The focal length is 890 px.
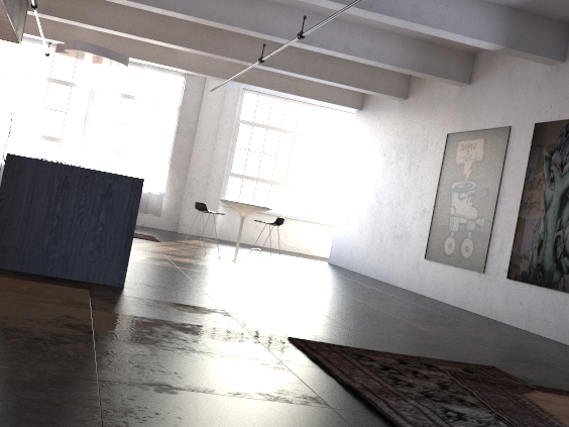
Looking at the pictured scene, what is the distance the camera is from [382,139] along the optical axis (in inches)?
706

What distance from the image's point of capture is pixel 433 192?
14827 mm

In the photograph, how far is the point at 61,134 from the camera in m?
21.1

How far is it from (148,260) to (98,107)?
1061cm

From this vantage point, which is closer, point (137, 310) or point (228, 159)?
point (137, 310)

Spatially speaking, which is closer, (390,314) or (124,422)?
(124,422)

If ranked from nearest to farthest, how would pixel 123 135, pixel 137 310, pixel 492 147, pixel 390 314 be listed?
pixel 137 310
pixel 390 314
pixel 492 147
pixel 123 135

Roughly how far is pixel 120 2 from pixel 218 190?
909 cm

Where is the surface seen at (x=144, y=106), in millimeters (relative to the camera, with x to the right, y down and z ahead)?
(-3282, -2525, 21400)

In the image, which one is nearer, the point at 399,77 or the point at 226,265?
the point at 226,265

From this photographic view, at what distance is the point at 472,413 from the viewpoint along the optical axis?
181 inches

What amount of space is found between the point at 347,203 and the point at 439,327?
10.2 m

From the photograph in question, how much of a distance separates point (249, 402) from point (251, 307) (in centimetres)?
399

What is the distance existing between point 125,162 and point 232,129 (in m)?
2.65

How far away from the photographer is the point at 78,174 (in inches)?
306

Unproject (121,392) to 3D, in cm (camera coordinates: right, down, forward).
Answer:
(-69, 77, 389)

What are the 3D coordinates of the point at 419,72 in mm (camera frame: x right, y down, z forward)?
(2118, -2223, 13939)

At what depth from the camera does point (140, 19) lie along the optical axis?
51.9 ft

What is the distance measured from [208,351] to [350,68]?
1203 centimetres

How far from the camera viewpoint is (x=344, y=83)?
1666 centimetres

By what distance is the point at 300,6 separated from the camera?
43.7 feet

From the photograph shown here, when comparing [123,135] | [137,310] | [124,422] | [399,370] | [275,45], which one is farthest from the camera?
[123,135]

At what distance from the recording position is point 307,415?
159 inches
